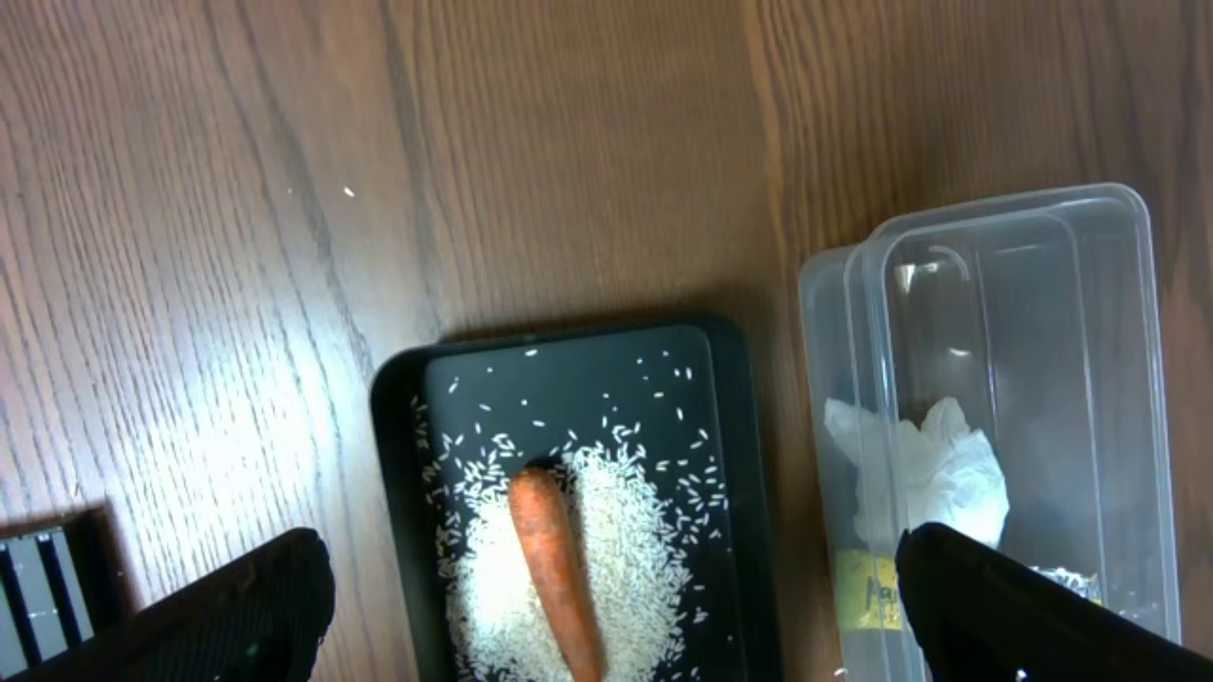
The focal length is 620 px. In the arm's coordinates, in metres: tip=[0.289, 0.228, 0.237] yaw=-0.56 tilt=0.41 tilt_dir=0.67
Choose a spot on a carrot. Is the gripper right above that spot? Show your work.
Carrot: at (537, 508)
Where the gripper would land: (544, 370)
Offset right in the image ≈ -0.005 m
Offset up in the image ≈ -0.069 m
Image right, in the arm's axes = (cos(yaw), sin(yaw)) = (cos(-0.56), sin(-0.56)) = (0.847, -0.531)
Image up, in the arm's axes = (-sin(yaw), cos(yaw)) = (0.531, 0.847)
Move = offset right × image right + offset up × image up = -0.005 × (0.847, -0.531) + (-0.069) × (0.531, 0.847) = (-0.041, -0.056) m
New position = tip + move = (0.289, 0.228) + (-0.041, -0.056) = (0.248, 0.172) m
Length of the move = √((-0.041)² + (-0.056)²) = 0.069 m
Lined up (within 0.02 m)? 0.069 ≥ 0.02, so no
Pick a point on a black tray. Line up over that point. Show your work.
Black tray: at (558, 372)
Where the gripper would land: (544, 370)
Offset right in the image ≈ 0.006 m
Offset up in the image ≈ -0.001 m
Image right, in the arm's axes = (cos(yaw), sin(yaw)) = (cos(-0.56), sin(-0.56)) = (0.847, -0.531)
Image up, in the arm's axes = (-sin(yaw), cos(yaw)) = (0.531, 0.847)
Move = offset right × image right + offset up × image up = 0.006 × (0.847, -0.531) + (-0.001) × (0.531, 0.847) = (0.005, -0.004) m
New position = tip + move = (0.289, 0.228) + (0.005, -0.004) = (0.294, 0.224) m
Length of the move = √(0.005² + (-0.004)²) = 0.006 m
Already lined up (within 0.02 m)? 0.006 < 0.02, so yes
